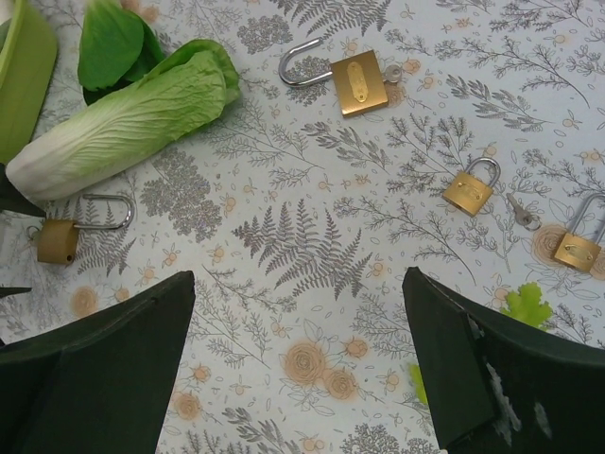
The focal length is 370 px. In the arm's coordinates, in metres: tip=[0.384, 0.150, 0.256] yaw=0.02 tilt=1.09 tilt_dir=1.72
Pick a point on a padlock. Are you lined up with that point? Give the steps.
Padlock: pixel (467, 193)
Where the gripper would land if it went straight down: (360, 296)
Gap right in the picture ≈ 0.107 m
Gap up in the picture ≈ 0.096 m
Picture right, in the arm's axes = (cos(yaw), sin(yaw)) = (cos(0.02), sin(0.02)) = (1.000, 0.020)
Picture up, in the arm's axes = (-sin(yaw), cos(yaw)) = (-0.020, 1.000)
Move = gap right × picture right + gap up × picture up = 0.107 × (1.000, 0.020) + 0.096 × (-0.020, 1.000) = (0.105, 0.098) m
Target = tip + move = (0.384, 0.150) + (0.105, 0.098) = (0.489, 0.248) m
Length of the move = √(0.105² + 0.098²) = 0.144 m
Lined up (within 0.02 m)? 0.144 ≥ 0.02, so no
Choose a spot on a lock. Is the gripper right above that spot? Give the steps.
Lock: pixel (357, 76)
Where the gripper would land if it went straight down: (360, 296)
Gap right in the picture ≈ 0.007 m
Gap up in the picture ≈ 0.233 m
Picture right, in the arm's axes = (cos(yaw), sin(yaw)) = (cos(0.02), sin(0.02)) = (1.000, 0.020)
Picture up, in the arm's axes = (-sin(yaw), cos(yaw)) = (-0.020, 1.000)
Move = gap right × picture right + gap up × picture up = 0.007 × (1.000, 0.020) + 0.233 × (-0.020, 1.000) = (0.002, 0.233) m
Target = tip + move = (0.384, 0.150) + (0.002, 0.233) = (0.386, 0.383) m
Length of the move = √(0.002² + 0.233²) = 0.233 m
Lined up (within 0.02 m)? 0.233 ≥ 0.02, so no
